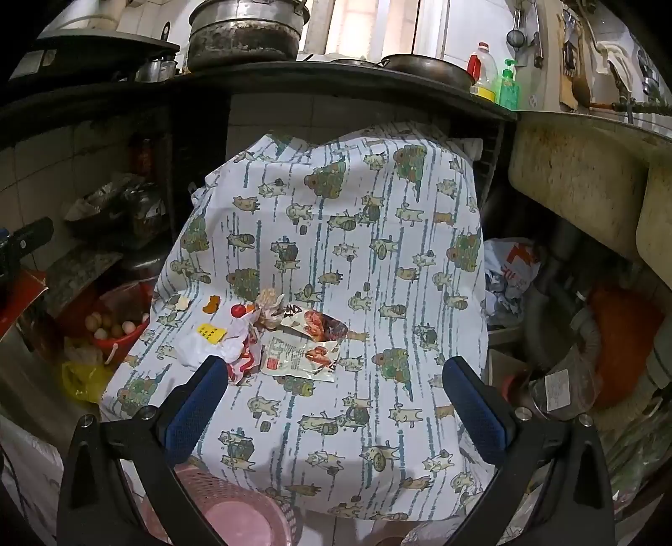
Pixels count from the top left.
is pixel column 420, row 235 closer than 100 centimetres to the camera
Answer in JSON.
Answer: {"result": true}
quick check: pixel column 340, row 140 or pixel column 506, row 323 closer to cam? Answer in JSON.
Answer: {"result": "pixel column 340, row 140"}
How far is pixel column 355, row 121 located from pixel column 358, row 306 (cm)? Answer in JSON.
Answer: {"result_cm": 56.2}
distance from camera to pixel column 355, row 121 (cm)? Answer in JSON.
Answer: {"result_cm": 66.8}
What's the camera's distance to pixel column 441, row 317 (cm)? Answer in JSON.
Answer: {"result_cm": 46.5}
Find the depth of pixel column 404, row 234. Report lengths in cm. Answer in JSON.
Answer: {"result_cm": 45.2}
